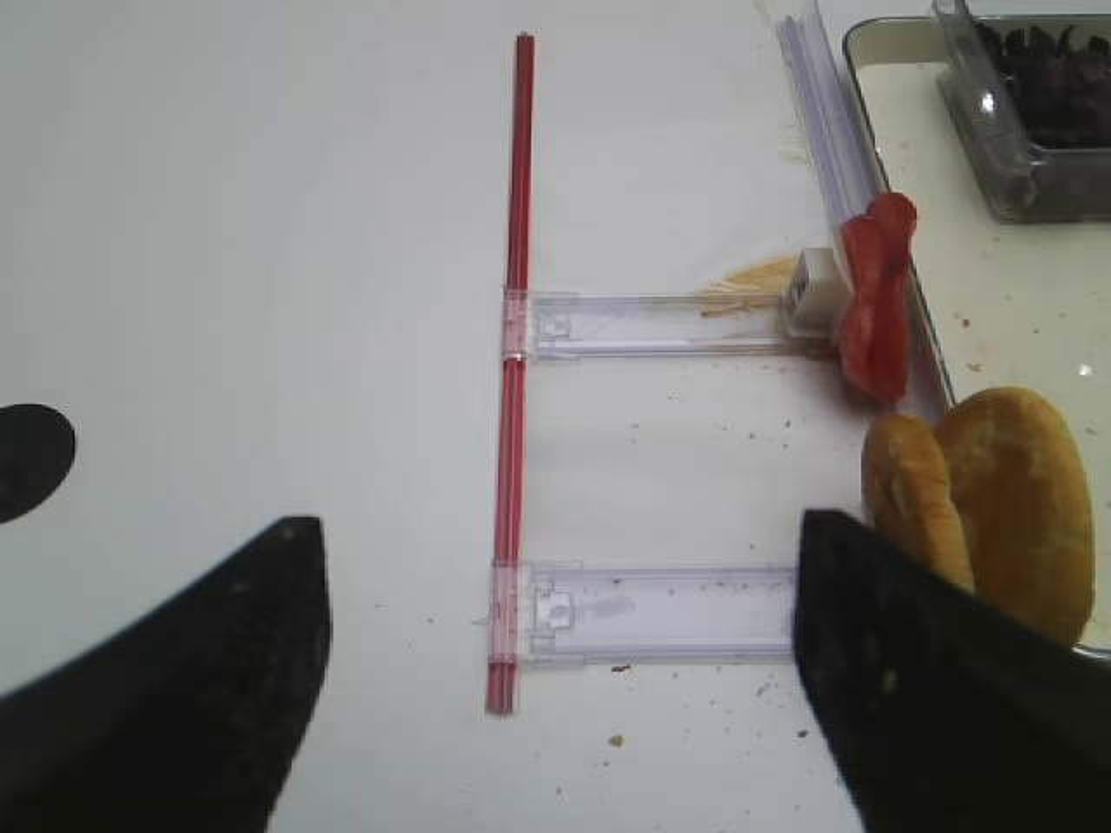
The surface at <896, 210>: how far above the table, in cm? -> 6.3
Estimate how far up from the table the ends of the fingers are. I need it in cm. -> 21.2
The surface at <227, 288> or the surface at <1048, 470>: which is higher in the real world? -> surface at <1048, 470>
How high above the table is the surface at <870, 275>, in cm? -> 5.2
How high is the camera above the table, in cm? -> 32.8
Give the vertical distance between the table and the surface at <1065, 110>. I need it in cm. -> 3.1
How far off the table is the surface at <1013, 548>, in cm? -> 7.2
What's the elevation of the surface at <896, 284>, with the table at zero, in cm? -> 5.6
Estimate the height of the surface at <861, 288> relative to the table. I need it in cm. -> 4.8
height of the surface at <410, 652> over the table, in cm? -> 0.0
